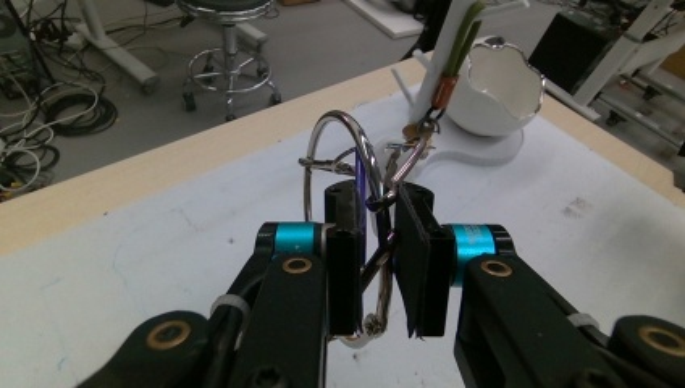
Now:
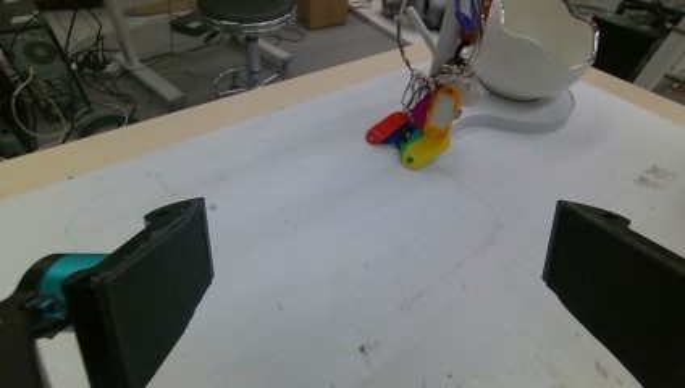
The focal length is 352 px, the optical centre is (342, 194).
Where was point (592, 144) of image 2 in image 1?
[533, 177]
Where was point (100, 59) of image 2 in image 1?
[60, 28]
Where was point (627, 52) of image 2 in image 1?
[582, 51]
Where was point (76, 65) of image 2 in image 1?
[34, 35]
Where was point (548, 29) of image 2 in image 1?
[507, 74]
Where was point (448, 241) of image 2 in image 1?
hidden
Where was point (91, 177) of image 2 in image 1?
[123, 212]
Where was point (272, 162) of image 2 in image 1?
[276, 196]
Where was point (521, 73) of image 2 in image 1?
[481, 119]
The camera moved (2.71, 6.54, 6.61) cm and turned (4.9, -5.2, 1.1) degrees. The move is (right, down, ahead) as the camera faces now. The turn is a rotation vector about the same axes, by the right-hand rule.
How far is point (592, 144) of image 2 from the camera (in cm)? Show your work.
Same point in image 1: (533, 177)
Lens distortion: small
With the camera's turn undone = (533, 177) rotated by (-4.9, 5.2, -1.1) degrees = (576, 203)
Shift in y = 203 − 144 = 59 px
Pixels from centre = 203 − 194 = 9 px
Depth = (focal length × move down − pixels from centre × move ahead) ÷ shift = (352 × 6.54 − 9 × 6.61) ÷ 59 = (2302.08 − 59.49) ÷ 59 = 2242.59 ÷ 59 = 38.0 cm
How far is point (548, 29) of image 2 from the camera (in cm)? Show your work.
Same point in image 1: (507, 74)
Lens distortion: small
With the camera's turn undone = (507, 74) rotated by (-4.9, 5.2, -1.1) degrees = (541, 98)
Shift in y = 98 − 29 = 69 px
Pixels from centre = 98 − 194 = -96 px
Depth = (focal length × move down − pixels from centre × move ahead) ÷ shift = (352 × 6.54 − (-96) × 6.61) ÷ 69 = (2302.08 − (-634.56)) ÷ 69 = 2936.64 ÷ 69 = 42.6 cm
